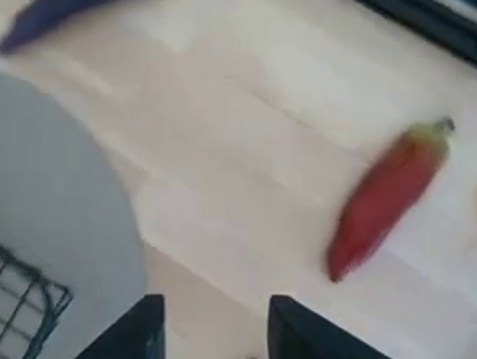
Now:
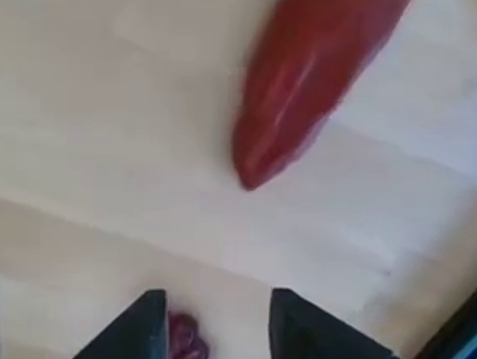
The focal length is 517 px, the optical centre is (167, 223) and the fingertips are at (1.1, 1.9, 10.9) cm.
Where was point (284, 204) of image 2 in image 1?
[358, 299]
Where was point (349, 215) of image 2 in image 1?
[400, 317]
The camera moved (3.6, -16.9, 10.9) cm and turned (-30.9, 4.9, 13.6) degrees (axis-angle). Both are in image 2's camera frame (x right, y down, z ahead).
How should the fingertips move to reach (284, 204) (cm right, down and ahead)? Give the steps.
Same point in image 1: (358, 299)
Lens distortion: small
Without the rotation = (358, 299) rotated by (30.9, -4.9, -13.6) degrees = (302, -34)
Disparity in y = -34 - 204 = -238 px
Pixels from centre = -34 - 223 = -257 px
Depth = (focal length * move down - pixels from centre * move ahead) / disparity = (517 * (-16.9) - (-257) * 10.9) / (-238) = (-8737.3 - (-2801.3)) / (-238) = -5936 / (-238) = 24.9 cm
Right of the camera = (x - centre x) * depth / focal length = (284 - 167) * 24.9 / 517 = 5.6 cm
Down from the camera = (y - centre y) * depth / focal length = (204 - 223) * 24.9 / 517 = -0.9 cm
Offset = (right, down, depth) - fingertips = (5.6, -0.9, 24.9) - (1.1, 1.9, 10.9) = (4.5, -2.8, 14.0) cm
If I closed now, would that point be between the fingertips? no
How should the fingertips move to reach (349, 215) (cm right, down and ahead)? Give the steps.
Same point in image 1: (400, 317)
Lens distortion: small
Without the rotation = (400, 317) rotated by (30.9, -4.9, -13.6) degrees = (345, -24)
Disparity in y = -24 - 215 = -239 px
Pixels from centre = -24 - 223 = -247 px
Depth = (focal length * move down - pixels from centre * move ahead) / disparity = (517 * (-16.9) - (-247) * 10.9) / (-239) = (-8737.3 - (-2692.3)) / (-239) = -6045 / (-239) = 25.3 cm
Right of the camera = (x - centre x) * depth / focal length = (349 - 167) * 25.3 / 517 = 8.9 cm
Down from the camera = (y - centre y) * depth / focal length = (215 - 223) * 25.3 / 517 = -0.4 cm
Offset = (right, down, depth) - fingertips = (8.9, -0.4, 25.3) - (1.1, 1.9, 10.9) = (7.8, -2.3, 14.4) cm
If I closed now, would that point be between the fingertips? no
